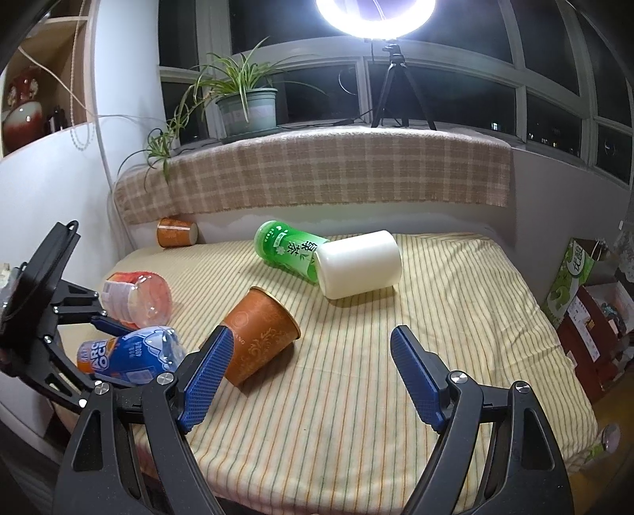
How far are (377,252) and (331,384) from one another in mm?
155

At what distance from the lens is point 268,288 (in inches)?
13.54

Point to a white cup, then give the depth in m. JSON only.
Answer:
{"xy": [357, 264], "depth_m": 0.274}

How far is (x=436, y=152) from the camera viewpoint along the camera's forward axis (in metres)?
0.352

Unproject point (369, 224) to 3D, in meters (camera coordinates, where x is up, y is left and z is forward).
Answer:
(0.075, -0.108, 0.452)

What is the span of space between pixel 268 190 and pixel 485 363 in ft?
1.426

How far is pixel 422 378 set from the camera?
0.250 ft

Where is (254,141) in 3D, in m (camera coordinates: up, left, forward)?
(0.225, 0.108, 0.401)

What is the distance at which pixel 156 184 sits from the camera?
0.455 metres

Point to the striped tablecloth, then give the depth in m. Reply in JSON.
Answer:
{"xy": [436, 317], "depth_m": 0.256}

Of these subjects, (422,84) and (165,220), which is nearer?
(165,220)

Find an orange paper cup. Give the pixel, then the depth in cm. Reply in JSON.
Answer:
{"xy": [260, 335], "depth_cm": 20.6}

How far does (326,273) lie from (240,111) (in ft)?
1.377

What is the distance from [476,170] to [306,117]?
0.920 metres

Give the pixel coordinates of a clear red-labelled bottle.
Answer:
(135, 297)

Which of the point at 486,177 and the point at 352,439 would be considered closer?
the point at 352,439

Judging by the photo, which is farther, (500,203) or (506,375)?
(500,203)

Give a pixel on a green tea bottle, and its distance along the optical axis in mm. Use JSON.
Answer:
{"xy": [287, 250], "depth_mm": 337}

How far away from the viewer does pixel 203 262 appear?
0.430 meters

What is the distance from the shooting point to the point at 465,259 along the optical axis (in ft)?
1.081

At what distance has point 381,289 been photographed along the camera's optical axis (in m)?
0.315

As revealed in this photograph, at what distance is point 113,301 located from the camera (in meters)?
0.243
